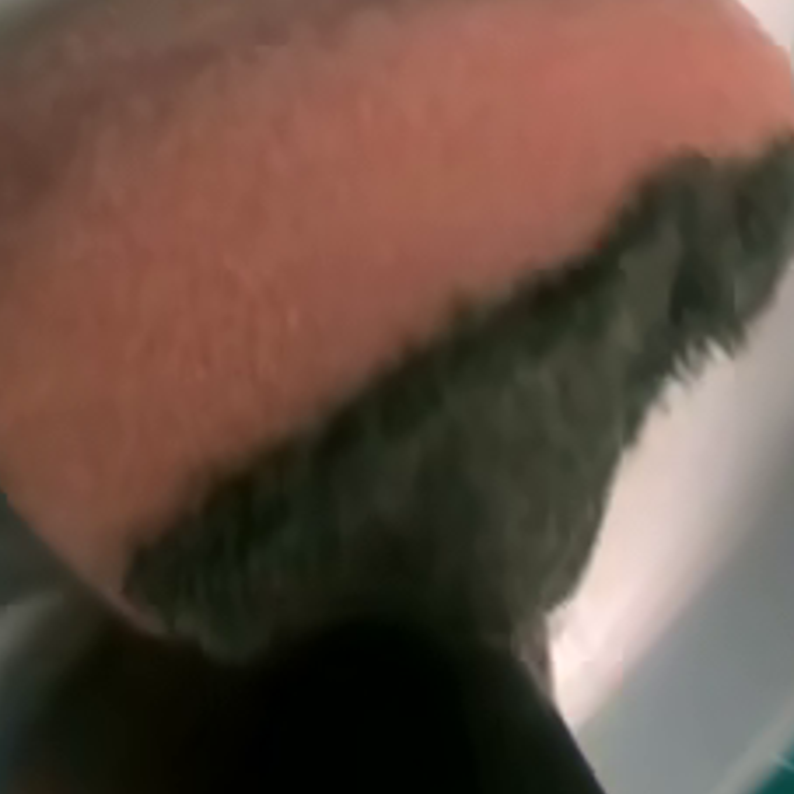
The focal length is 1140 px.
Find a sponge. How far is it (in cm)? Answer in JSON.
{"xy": [309, 232], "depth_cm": 7.4}
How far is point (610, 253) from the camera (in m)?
0.09
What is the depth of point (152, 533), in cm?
7.5
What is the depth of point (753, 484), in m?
0.14
